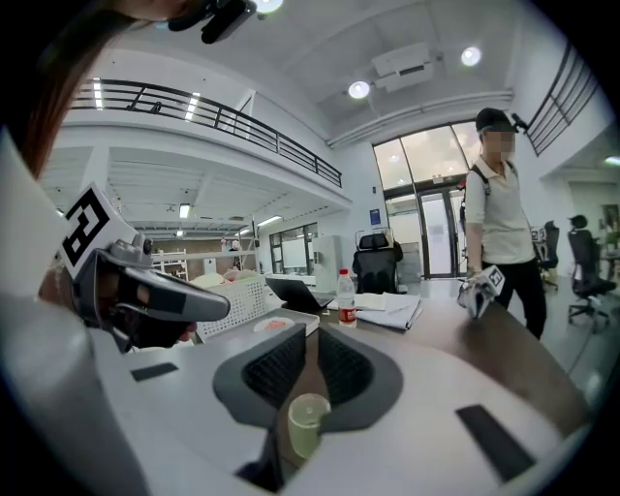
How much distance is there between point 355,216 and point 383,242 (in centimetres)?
279.6

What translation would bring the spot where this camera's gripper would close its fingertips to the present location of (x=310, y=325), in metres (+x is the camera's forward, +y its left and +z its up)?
(0.385, -0.003, -0.218)

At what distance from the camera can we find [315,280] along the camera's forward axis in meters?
4.472

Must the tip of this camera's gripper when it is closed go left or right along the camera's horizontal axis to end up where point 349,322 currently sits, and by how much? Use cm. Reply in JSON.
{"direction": "right", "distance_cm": 13.7}

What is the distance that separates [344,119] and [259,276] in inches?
221.34

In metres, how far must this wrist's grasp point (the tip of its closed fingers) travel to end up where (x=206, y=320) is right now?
0.093

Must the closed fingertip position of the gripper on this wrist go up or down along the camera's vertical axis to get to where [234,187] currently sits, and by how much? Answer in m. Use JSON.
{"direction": "up", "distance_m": 1.351}

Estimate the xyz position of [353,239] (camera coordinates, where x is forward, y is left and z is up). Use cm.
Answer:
(417.0, -121.3, 31.6)

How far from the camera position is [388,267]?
4.837 ft

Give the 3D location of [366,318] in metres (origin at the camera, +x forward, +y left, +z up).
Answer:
(0.526, -0.217, -0.267)

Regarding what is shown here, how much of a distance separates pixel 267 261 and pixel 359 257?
5.382m

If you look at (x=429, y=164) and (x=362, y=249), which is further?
(x=429, y=164)

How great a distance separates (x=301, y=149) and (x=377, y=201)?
2.424 meters

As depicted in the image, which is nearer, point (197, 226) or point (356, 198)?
point (197, 226)

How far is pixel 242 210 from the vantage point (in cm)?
399.5

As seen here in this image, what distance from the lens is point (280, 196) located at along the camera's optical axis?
359.9cm

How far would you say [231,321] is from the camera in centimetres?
50.0

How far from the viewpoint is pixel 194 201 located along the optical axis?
2675 millimetres

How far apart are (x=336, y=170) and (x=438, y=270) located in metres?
4.001

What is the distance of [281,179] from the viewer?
7.769ft

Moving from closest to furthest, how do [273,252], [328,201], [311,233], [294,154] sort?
[294,154] < [328,201] < [311,233] < [273,252]

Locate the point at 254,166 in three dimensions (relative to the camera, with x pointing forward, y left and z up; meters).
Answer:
(1.993, 0.886, 1.308)

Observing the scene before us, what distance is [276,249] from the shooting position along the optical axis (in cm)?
624.5

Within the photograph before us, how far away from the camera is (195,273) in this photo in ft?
16.612

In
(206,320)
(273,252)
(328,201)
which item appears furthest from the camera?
(273,252)

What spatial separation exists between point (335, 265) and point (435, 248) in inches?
108.14

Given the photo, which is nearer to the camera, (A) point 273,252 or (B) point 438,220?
(B) point 438,220
